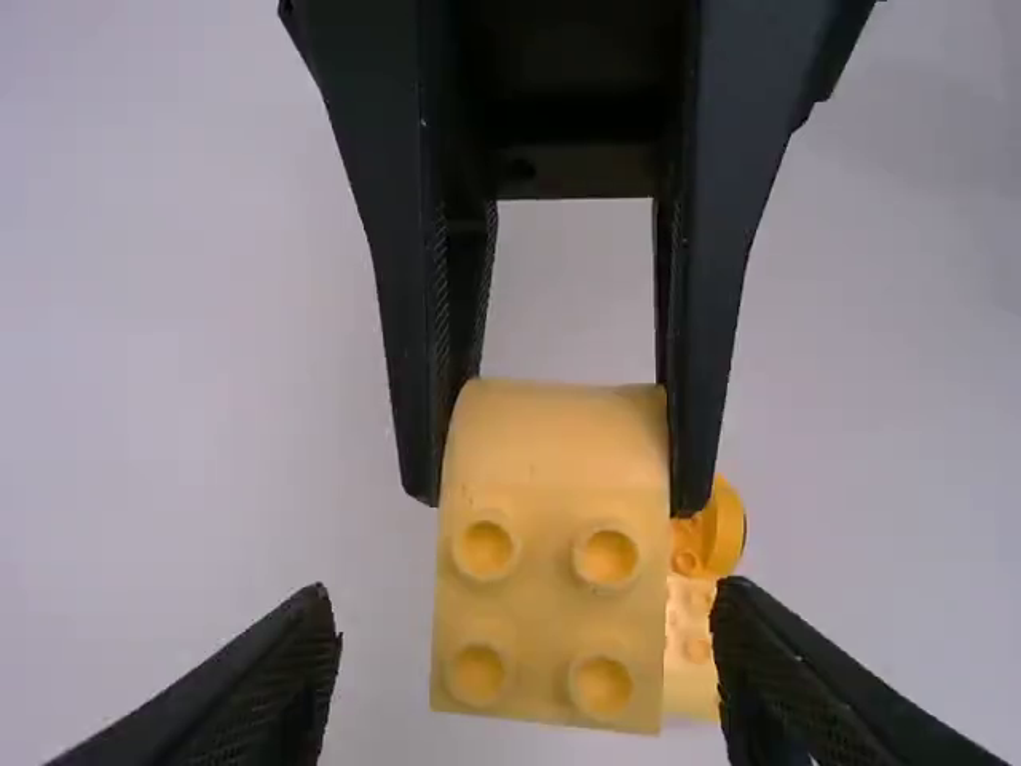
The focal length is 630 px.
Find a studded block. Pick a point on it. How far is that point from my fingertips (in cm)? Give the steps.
Where the fingertips would meet: at (527, 615), depth: about 9.5 cm
Studded block: at (551, 615), depth: about 8.4 cm
Ahead = object depth - fingertip depth = 8.4 - 9.5 = -1.1 cm
Right of the fingertips: about 0.3 cm
Down from the fingertips: about -0.4 cm
Total distance = sqrt(ahead^2 + right^2 + down^2) = sqrt((-1.1)^2 + 0.3^2 + (-0.4)^2) = 1.2 cm
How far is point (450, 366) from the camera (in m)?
0.10
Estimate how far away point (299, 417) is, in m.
0.28
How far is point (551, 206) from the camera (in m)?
0.33
